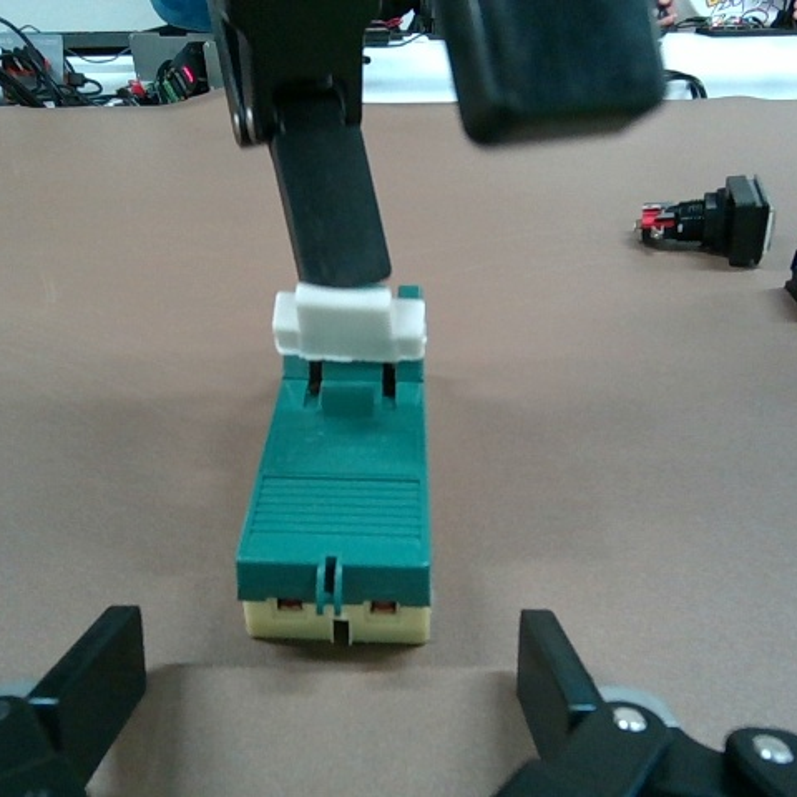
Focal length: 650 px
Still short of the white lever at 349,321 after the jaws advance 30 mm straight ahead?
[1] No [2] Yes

1

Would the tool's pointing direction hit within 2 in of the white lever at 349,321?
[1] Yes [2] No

2

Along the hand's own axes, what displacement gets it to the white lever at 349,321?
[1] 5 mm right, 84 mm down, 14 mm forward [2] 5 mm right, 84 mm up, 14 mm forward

2

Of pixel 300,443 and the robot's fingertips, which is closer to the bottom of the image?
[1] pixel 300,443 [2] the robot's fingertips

2

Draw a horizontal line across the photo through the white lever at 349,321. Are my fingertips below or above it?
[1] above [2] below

2

